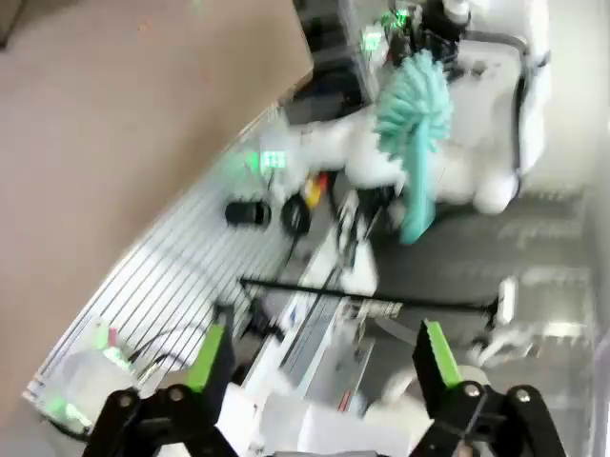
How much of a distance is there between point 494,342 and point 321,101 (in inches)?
65.79

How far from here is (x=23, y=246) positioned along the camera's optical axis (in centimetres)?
35.5

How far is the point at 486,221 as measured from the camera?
348.0 centimetres

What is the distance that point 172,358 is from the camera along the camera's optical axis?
770mm

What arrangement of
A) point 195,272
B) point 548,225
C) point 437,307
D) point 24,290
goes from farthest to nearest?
point 548,225 > point 195,272 > point 437,307 > point 24,290

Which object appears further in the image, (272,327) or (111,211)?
(272,327)

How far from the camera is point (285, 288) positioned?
773 millimetres

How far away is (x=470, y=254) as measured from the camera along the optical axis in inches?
129.42

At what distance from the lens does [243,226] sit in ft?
3.073

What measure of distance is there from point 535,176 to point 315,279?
3438 mm

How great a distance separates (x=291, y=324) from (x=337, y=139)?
0.584m

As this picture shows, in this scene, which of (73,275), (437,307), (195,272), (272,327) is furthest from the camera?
(272,327)

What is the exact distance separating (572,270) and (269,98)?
3315mm

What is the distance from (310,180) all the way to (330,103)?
107.7 centimetres

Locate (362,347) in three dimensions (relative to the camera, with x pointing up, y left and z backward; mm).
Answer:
(-378, -184, -1206)

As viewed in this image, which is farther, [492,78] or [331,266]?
[492,78]

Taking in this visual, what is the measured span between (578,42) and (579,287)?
2.299m

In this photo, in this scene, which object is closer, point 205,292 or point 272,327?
point 205,292

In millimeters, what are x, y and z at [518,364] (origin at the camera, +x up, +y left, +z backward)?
(-981, -1691, -2351)

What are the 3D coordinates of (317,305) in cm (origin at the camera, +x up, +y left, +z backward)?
(-21.5, -2.0, -119.9)

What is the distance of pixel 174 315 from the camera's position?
2.567 feet

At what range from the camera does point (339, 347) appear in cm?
126.5

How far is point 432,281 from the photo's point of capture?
326.2 cm
